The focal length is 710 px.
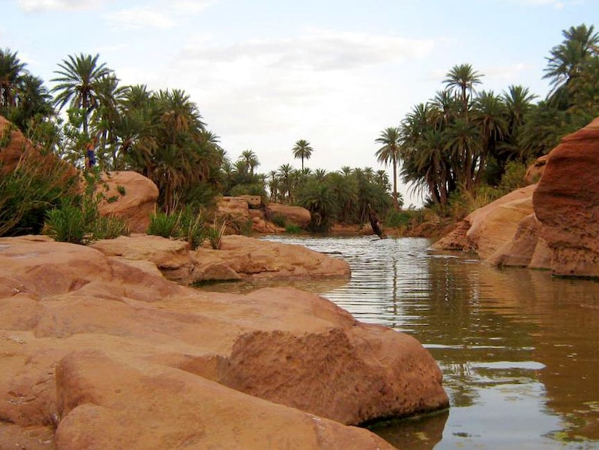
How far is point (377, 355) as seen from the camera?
13.3 feet

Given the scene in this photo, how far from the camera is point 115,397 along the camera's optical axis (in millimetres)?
2509

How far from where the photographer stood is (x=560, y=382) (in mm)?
4458

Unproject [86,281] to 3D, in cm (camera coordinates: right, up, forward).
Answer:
(-139, -37, 468)

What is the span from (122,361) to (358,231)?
59.8 meters

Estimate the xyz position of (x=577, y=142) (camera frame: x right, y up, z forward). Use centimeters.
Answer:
(455, 136, 1137)

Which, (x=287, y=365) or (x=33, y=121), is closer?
(x=287, y=365)

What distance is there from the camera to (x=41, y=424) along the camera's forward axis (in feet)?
9.07

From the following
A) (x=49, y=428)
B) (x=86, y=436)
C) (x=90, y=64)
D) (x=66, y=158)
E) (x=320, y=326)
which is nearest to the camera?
(x=86, y=436)

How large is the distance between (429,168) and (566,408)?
4743 cm

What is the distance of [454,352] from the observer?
5.49 meters

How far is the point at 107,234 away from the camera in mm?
11865

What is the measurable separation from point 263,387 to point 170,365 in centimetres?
63

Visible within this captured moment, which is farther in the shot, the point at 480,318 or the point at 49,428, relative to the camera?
the point at 480,318

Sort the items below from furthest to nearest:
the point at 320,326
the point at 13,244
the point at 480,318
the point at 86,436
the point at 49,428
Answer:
the point at 480,318 → the point at 13,244 → the point at 320,326 → the point at 49,428 → the point at 86,436

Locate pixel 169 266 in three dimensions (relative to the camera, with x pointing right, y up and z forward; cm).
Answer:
(-205, -66, 1132)

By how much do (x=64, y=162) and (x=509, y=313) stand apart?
7.21m

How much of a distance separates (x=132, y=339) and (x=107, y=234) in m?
8.86

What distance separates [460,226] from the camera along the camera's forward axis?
2477cm

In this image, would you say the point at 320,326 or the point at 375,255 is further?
the point at 375,255

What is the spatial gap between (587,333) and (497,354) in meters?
1.34

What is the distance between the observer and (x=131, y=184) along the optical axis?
65.9 feet

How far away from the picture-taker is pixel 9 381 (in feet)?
9.57
